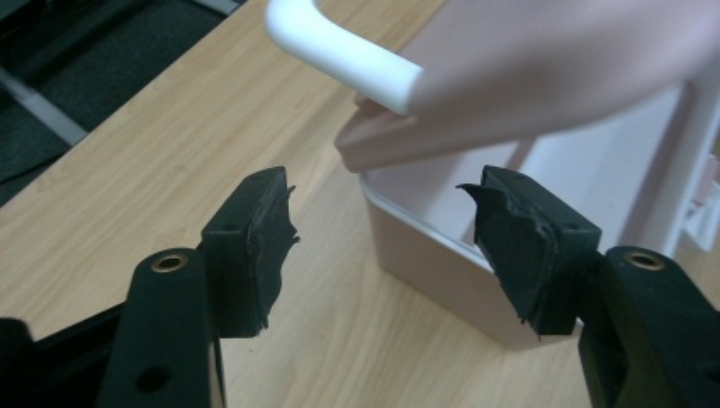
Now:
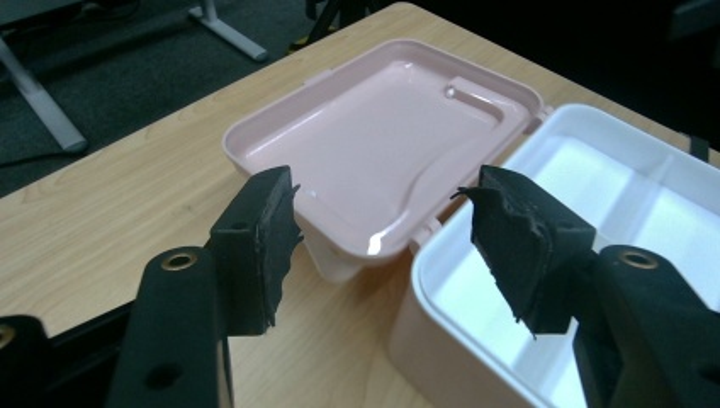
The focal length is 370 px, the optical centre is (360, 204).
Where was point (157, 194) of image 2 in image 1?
[151, 161]
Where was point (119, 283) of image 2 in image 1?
[137, 242]
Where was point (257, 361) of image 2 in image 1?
hidden
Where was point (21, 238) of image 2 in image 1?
[46, 222]
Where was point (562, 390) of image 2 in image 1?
hidden
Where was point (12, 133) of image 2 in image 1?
[23, 141]
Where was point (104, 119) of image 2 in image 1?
[101, 110]
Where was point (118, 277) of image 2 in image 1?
[134, 238]
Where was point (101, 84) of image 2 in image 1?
[88, 75]
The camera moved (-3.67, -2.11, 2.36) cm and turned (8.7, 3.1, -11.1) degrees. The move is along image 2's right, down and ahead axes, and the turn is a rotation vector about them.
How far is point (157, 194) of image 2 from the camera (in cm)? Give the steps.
In image 1: (151, 161)
Lens distortion: small
With the camera's turn undone = (151, 161) rotated by (-8.7, -3.1, 11.1) degrees = (134, 175)
Shift in x = 134 - 157 = -23 px
Pixels from centre = 134 - 360 = -226 px
Depth = (focal length · move right - pixels from centre · move ahead) / shift = (370 · (-3.67) - (-226) · 2.36) / (-23) = (-1357.9 - (-533.36)) / (-23) = -824.54 / (-23) = 35.8 cm
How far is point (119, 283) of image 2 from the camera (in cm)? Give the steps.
In image 1: (137, 242)
Lens distortion: small
With the camera's turn undone = (137, 242) rotated by (-8.7, -3.1, 11.1) degrees = (95, 253)
Shift in y = 253 - 283 = -30 px
Pixels from centre = 253 - 204 = 49 px
Depth = (focal length · move down - pixels from centre · move ahead) / shift = (370 · (-2.11) - 49 · 2.36) / (-30) = (-780.7 - 115.64) / (-30) = -896.34 / (-30) = 29.9 cm
